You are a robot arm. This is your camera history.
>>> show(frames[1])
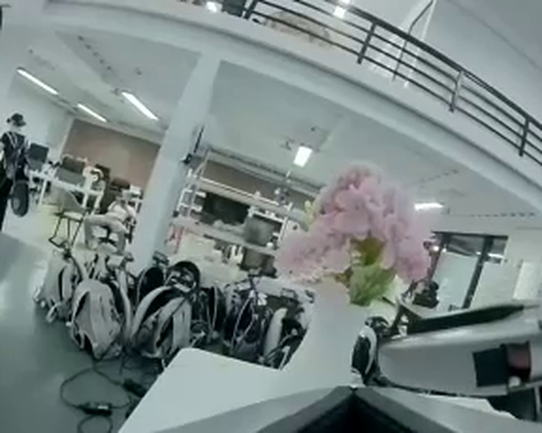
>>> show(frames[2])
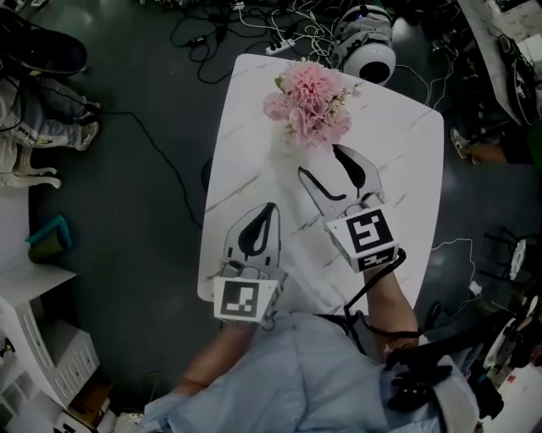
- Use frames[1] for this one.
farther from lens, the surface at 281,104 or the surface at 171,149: The surface at 281,104.
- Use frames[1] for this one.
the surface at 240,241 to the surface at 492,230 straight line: 4.6 metres.
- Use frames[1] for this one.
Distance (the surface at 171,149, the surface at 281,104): 1.4 metres.
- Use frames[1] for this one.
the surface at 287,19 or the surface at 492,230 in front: The surface at 287,19.
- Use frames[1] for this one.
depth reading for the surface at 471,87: 2.9 metres.
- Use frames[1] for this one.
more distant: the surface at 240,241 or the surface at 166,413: The surface at 240,241.
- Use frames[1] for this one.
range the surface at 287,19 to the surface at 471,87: 2.4 metres.
